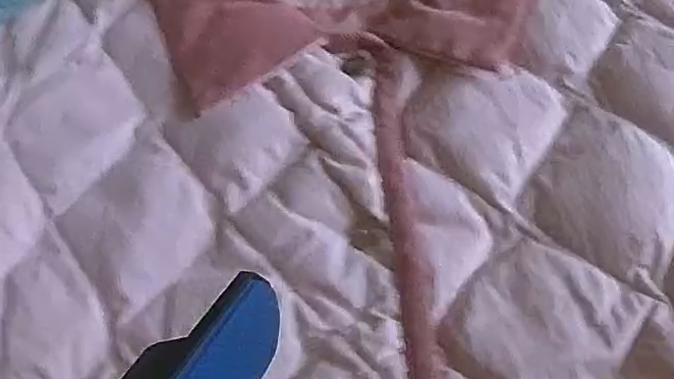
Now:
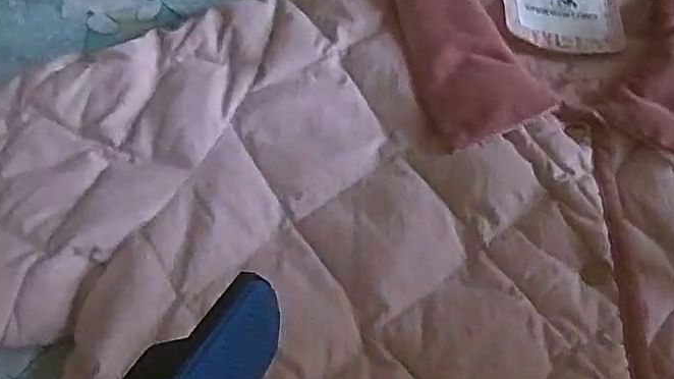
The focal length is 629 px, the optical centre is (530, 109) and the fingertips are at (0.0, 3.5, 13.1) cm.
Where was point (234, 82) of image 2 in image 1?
[8, 89]
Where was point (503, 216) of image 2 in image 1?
[253, 179]
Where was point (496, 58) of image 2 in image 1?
[255, 1]
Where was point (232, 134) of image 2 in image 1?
[2, 143]
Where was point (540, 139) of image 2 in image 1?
[303, 80]
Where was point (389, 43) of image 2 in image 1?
[147, 12]
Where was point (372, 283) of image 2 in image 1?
[113, 278]
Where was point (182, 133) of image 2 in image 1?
out of view
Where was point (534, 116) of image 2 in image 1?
[295, 56]
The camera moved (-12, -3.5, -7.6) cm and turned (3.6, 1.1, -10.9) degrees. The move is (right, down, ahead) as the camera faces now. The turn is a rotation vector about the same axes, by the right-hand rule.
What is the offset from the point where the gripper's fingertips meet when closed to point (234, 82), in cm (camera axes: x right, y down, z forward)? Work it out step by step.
Match in image 1: (8, 89)
Lens distortion: too large to triangulate
Depth: about 33.1 cm
Right of the camera: about -16.9 cm
Down from the camera: about -1.6 cm
From the fingertips = (right, down, depth) - fingertips = (-16.9, -1.6, 33.1) - (0.0, 3.5, 13.1) = (-16.9, -5.1, 20.0) cm
Between the fingers? no
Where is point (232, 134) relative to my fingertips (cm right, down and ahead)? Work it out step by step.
Match in image 1: (2, 143)
Lens distortion: too large to triangulate
Depth: about 31.3 cm
Right of the camera: about -16.1 cm
Down from the camera: about 1.4 cm
From the fingertips = (right, down, depth) - fingertips = (-16.1, 1.4, 31.3) - (0.0, 3.5, 13.1) = (-16.1, -2.1, 18.2) cm
Between the fingers? no
